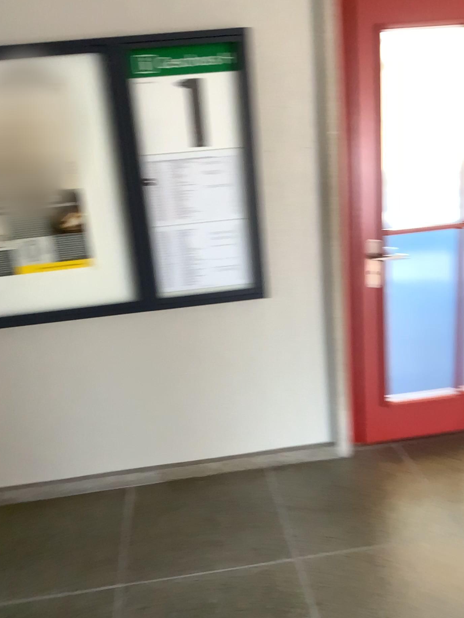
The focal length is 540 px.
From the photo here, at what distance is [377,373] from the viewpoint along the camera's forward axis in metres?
2.69

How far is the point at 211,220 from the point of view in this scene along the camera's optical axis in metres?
2.39

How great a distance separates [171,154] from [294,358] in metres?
1.11

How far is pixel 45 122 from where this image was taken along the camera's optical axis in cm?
221

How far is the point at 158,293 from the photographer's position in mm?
2457

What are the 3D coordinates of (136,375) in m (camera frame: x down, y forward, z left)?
(0.32, 2.56, 0.46)

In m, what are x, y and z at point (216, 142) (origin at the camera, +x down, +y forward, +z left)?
(-0.72, 2.30, 0.07)

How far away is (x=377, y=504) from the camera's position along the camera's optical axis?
235cm

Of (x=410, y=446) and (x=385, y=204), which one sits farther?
(x=410, y=446)

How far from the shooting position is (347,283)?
2.54 m

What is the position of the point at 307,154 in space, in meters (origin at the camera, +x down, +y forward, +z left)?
(-0.67, 2.34, -0.33)

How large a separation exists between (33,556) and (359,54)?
2.50 m

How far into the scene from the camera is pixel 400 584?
1.93 meters

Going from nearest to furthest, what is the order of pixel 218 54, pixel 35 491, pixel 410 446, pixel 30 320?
pixel 218 54
pixel 30 320
pixel 35 491
pixel 410 446

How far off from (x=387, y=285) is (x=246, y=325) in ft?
2.33

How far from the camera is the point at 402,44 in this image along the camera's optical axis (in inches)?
90.0

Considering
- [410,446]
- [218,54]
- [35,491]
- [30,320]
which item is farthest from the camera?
[410,446]

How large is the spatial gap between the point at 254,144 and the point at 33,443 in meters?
1.75

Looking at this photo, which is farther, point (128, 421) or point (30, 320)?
point (128, 421)

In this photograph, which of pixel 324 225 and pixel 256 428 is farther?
pixel 256 428

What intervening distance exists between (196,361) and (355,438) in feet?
3.06

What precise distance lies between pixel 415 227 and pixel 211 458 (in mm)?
1506

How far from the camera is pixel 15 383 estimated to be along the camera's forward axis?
98.8 inches
